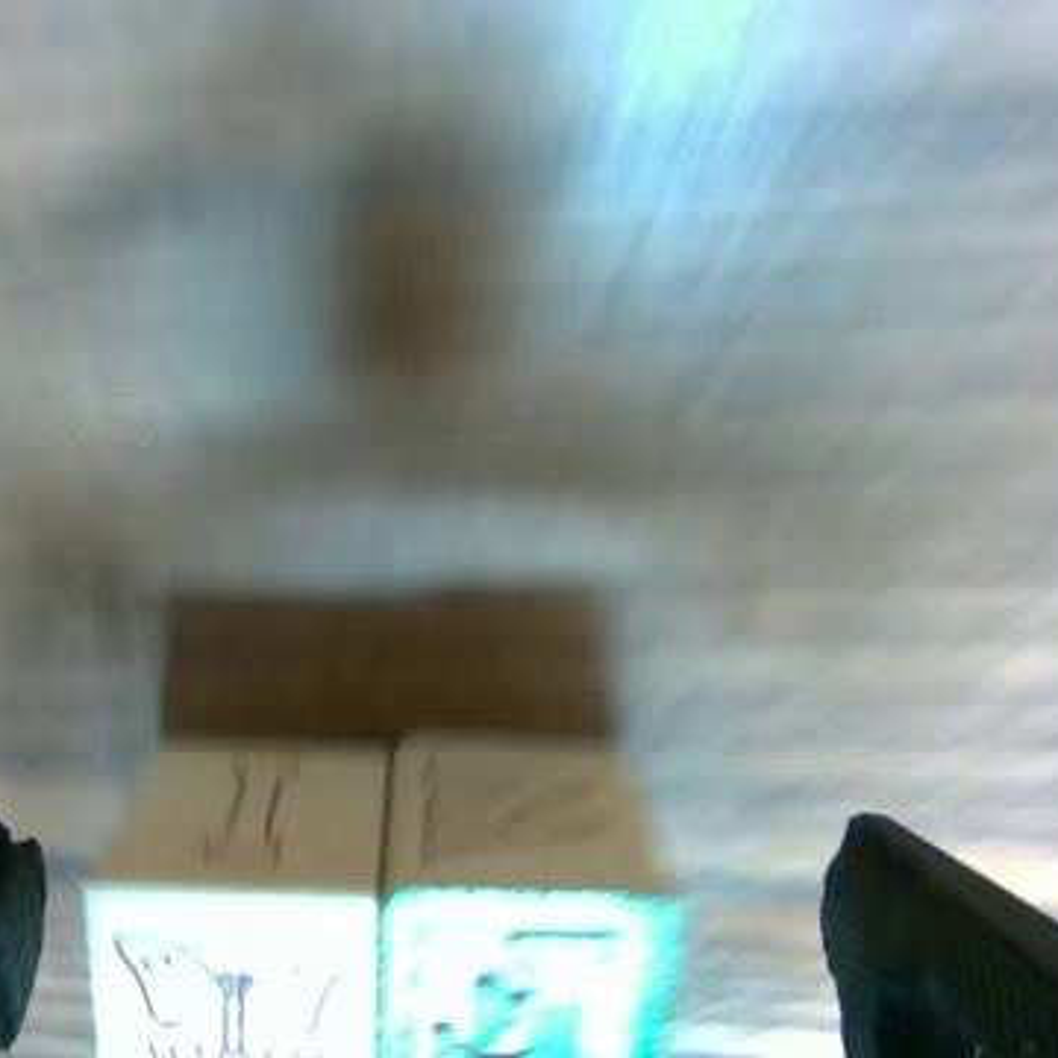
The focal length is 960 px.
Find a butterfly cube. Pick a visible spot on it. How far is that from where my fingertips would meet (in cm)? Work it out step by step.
Where the fingertips would meet: at (386, 868), depth ≈ 9.5 cm
Butterfly cube: at (233, 891), depth ≈ 10.2 cm
Ahead = object depth − fingertip depth = 10.2 − 9.5 = 0.7 cm
Right of the fingertips ≈ -1.6 cm
Down from the fingertips ≈ 0.5 cm
Total distance = √(ahead² + right² + down²) = √(0.7² + (-1.6)² + 0.5²) = 1.8 cm
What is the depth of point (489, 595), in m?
0.121
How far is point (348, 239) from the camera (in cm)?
10.9
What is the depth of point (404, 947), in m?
0.099
